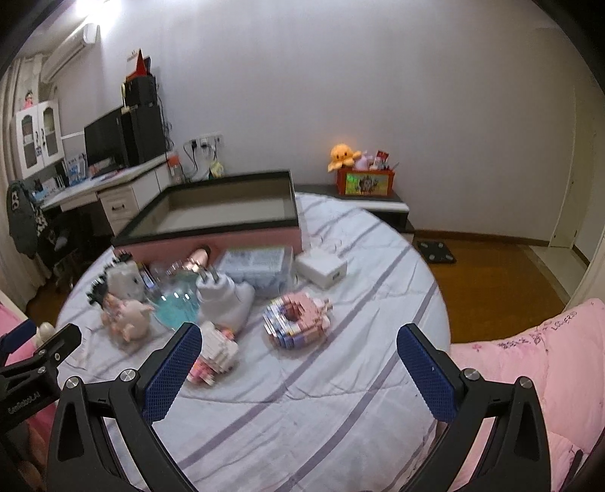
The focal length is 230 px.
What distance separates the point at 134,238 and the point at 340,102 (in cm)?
137.5

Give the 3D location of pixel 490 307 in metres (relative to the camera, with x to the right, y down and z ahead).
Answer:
(1.180, 0.295, 1.044)

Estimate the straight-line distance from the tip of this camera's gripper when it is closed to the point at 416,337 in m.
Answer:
0.065

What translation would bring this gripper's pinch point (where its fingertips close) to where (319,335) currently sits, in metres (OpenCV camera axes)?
(0.018, 0.032, 0.073)

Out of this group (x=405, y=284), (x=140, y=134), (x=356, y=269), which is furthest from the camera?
(x=140, y=134)

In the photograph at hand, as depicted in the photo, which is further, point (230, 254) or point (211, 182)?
point (211, 182)

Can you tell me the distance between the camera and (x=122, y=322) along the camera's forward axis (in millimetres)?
175

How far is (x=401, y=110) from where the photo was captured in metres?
1.148

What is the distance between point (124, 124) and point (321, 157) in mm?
1273

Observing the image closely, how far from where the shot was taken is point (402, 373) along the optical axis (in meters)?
0.163

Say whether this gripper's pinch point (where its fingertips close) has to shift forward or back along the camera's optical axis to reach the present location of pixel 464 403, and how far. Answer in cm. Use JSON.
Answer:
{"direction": "back", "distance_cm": 8.2}

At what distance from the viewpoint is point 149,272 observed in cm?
27.2

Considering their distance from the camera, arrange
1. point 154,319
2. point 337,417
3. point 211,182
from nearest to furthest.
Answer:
point 337,417 < point 154,319 < point 211,182

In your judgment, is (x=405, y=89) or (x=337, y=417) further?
(x=405, y=89)

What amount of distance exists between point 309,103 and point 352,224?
1198 millimetres

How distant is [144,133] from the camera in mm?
1036

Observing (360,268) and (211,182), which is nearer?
(360,268)

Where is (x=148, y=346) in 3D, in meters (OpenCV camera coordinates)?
(-0.152, 0.088, 0.191)

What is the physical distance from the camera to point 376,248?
315 millimetres

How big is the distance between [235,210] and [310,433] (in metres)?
0.393

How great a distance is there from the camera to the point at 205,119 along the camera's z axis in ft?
4.041

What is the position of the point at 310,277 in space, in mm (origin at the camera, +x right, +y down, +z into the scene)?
(14, 20, 267)

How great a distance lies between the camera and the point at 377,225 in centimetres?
36.9

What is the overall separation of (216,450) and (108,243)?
2.465 m

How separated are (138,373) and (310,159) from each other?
1500 millimetres

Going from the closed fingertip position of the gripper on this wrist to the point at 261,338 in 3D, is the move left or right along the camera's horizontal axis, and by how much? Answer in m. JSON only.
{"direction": "left", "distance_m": 0.035}

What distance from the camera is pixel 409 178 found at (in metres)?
1.413
